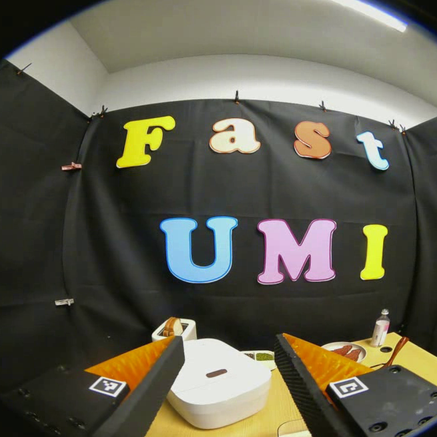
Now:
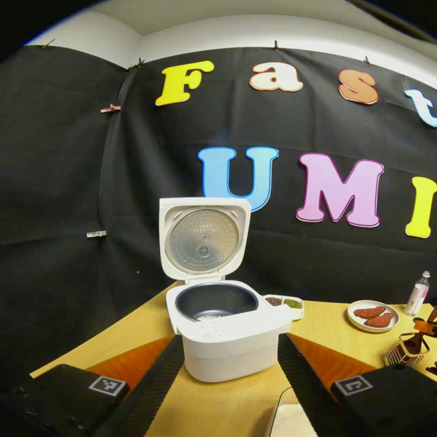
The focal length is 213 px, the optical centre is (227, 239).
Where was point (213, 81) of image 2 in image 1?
[173, 142]
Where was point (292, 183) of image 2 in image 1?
[252, 250]
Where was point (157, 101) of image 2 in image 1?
[118, 163]
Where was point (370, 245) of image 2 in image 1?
[328, 296]
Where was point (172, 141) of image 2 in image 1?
[134, 209]
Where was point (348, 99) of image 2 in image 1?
[302, 155]
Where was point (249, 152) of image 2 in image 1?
[209, 223]
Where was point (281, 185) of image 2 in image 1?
[241, 252]
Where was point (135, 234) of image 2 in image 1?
[103, 303]
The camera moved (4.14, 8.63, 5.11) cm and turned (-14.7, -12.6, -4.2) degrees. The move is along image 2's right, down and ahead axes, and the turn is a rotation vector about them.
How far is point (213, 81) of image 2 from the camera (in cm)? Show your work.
Same point in image 1: (173, 142)
Lens distortion: too large to triangulate
Estimated depth ≈ 72.6 cm
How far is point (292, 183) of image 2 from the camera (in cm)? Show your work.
Same point in image 1: (252, 250)
Lens distortion: too large to triangulate
Estimated depth ≈ 76.9 cm
